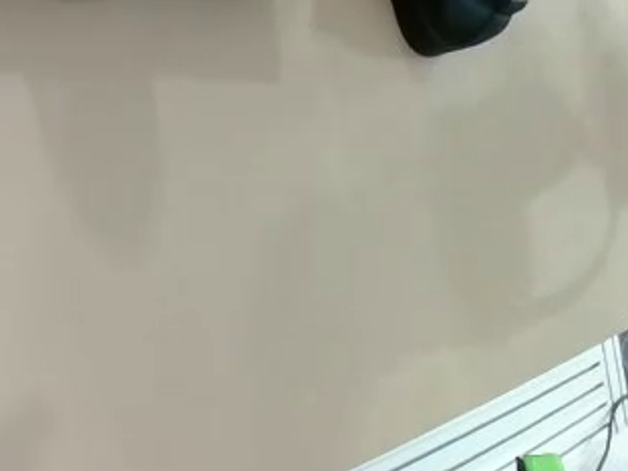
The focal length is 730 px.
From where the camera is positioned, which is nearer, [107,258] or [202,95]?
[107,258]

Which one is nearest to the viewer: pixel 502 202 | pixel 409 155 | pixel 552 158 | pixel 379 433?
pixel 379 433

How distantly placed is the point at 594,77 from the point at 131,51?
574 millimetres

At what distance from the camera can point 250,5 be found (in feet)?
1.692

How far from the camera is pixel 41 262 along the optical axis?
397mm

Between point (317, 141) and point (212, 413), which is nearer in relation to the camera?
point (212, 413)

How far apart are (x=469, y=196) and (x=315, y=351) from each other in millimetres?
219

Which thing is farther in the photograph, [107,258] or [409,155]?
[409,155]

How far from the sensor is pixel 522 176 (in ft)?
2.247

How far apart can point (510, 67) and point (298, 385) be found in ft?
1.307

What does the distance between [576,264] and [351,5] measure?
0.354 metres

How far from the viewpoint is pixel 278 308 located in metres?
0.492

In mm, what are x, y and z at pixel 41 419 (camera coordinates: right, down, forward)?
(-153, 101, 382)

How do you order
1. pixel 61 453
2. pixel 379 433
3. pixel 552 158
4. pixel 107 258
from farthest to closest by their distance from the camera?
1. pixel 552 158
2. pixel 379 433
3. pixel 107 258
4. pixel 61 453

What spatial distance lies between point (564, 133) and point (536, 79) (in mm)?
66

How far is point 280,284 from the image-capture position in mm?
496

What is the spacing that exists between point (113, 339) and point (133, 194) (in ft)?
0.293

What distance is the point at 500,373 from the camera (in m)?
0.624

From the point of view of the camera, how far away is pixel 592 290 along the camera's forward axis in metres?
0.735

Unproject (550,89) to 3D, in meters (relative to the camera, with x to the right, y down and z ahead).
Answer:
(0.250, -0.157, 0.740)

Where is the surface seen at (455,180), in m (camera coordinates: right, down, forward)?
(0.122, -0.049, 0.623)

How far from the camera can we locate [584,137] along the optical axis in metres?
0.770

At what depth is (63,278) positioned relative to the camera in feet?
1.323
